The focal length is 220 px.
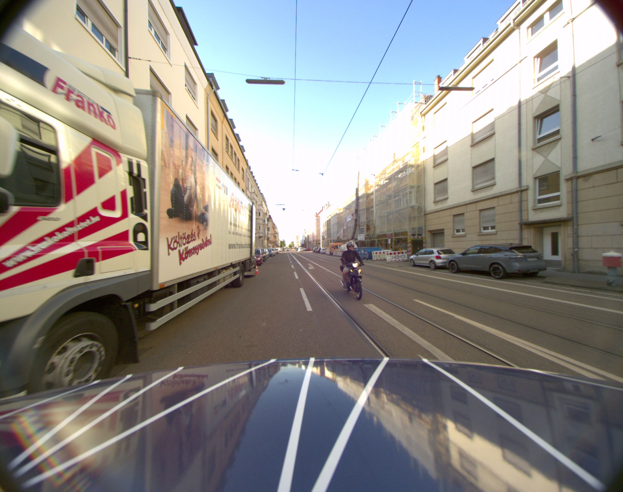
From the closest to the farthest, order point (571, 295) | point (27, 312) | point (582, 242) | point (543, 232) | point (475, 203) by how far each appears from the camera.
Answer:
point (27, 312)
point (571, 295)
point (582, 242)
point (543, 232)
point (475, 203)

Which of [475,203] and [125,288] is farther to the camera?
[475,203]

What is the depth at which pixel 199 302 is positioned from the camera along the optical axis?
4987 mm

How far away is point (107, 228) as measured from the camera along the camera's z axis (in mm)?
2547

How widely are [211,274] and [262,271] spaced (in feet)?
34.8

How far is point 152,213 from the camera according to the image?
3132mm

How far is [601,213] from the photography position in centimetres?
945

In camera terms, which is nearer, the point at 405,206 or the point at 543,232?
the point at 543,232

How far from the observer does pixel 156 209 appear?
10.6 feet

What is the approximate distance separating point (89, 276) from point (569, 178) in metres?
17.0

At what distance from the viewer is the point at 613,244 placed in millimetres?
9132

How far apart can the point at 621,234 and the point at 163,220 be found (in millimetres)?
15867

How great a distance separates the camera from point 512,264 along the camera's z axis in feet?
31.5

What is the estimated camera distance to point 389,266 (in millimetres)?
18325

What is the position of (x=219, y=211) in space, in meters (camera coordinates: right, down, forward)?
(-2.62, -1.03, 6.16)

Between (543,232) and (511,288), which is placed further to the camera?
(543,232)

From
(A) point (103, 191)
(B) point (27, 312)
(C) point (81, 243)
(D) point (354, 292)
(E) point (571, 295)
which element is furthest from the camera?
(E) point (571, 295)

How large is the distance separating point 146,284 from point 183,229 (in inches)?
52.8

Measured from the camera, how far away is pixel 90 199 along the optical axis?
7.74 ft

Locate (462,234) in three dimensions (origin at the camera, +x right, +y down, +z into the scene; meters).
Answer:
(11.80, -1.09, 17.21)

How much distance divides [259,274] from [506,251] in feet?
43.6

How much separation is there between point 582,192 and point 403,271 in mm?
8857

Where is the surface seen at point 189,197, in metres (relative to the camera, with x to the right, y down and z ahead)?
(-2.40, -0.99, 4.25)
